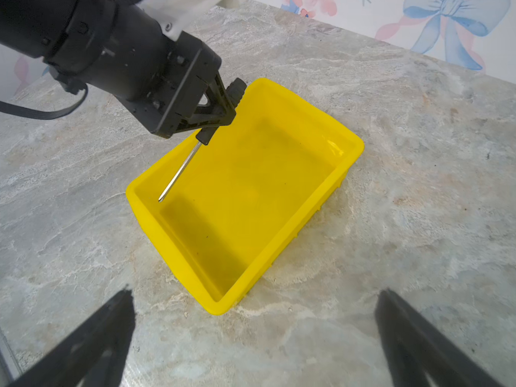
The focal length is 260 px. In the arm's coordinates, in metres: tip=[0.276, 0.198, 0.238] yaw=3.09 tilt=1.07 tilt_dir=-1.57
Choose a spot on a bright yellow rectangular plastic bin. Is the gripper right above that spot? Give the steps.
Bright yellow rectangular plastic bin: at (268, 258)
Spot straight below the gripper: (276, 330)
Error right in the picture ~ -0.003 m
Error up in the picture ~ 0.053 m
Picture right, in the arm's axes = (cos(yaw), sin(yaw)) = (cos(3.09), sin(3.09)) = (-0.999, 0.052)
Picture up, in the arm's axes = (-sin(yaw), cos(yaw)) = (-0.052, -0.999)
Move = error right * picture right + error up * picture up = -0.003 * (-0.999, 0.052) + 0.053 * (-0.052, -0.999) = (0.000, -0.053) m
Target = tip + move = (0.276, 0.198) + (0.000, -0.053) = (0.276, 0.145) m
Length of the move = sqrt(0.000**2 + (-0.053)**2) = 0.053 m
Lined up (within 0.02 m)? 0.053 >= 0.02, so no
